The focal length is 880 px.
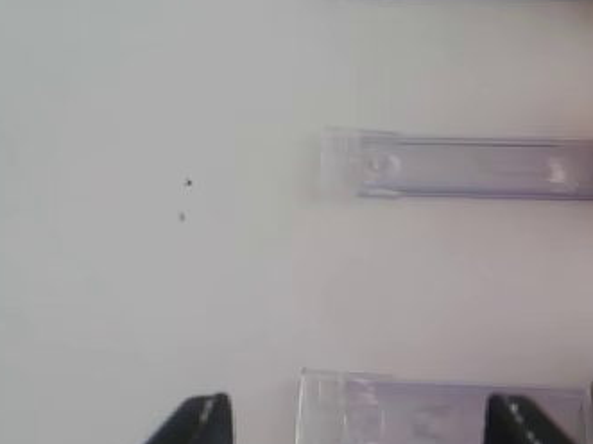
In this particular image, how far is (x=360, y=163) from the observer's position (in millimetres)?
423

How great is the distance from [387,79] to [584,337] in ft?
0.577

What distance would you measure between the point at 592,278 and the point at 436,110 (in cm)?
12.2

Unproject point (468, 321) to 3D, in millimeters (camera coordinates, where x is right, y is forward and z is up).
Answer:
(72, 365, -42)

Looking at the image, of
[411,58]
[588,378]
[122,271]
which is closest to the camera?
[588,378]

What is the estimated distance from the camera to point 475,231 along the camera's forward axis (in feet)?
1.283

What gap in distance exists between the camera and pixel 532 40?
0.460 meters

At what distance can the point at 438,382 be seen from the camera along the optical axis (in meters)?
0.349

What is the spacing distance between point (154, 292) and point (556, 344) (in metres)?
0.175

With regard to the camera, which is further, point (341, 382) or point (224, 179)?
point (224, 179)

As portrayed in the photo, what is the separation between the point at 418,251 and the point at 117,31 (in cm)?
22.5

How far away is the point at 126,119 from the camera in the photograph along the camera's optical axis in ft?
1.514

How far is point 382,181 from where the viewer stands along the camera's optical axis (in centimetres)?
41.5

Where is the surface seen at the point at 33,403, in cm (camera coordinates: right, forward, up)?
(-10.8, 37.2, -7.5)

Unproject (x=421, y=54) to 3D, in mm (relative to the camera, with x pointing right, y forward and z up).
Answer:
(67, 465, 89)

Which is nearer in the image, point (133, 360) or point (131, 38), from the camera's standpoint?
point (133, 360)

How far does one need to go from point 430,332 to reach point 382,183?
0.272ft

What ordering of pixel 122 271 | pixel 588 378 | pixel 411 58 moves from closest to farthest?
pixel 588 378, pixel 122 271, pixel 411 58

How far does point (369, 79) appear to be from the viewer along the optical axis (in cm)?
45.9

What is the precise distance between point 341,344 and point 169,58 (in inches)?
8.03

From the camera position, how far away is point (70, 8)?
1.697 ft

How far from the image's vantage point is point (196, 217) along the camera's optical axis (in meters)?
0.417

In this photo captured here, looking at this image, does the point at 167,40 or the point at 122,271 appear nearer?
the point at 122,271
